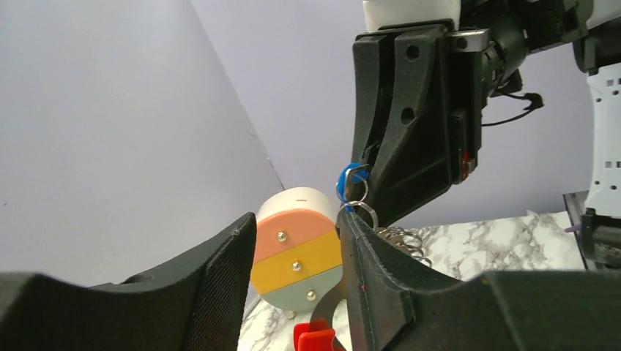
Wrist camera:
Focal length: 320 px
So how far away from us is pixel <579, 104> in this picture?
24.3 inches

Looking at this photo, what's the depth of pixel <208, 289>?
3.1 inches

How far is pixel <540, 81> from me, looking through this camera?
24.8 inches

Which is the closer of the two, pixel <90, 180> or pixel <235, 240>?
pixel <235, 240>

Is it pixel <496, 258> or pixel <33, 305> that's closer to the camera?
pixel <33, 305>

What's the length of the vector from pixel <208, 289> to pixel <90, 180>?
27.4 inches

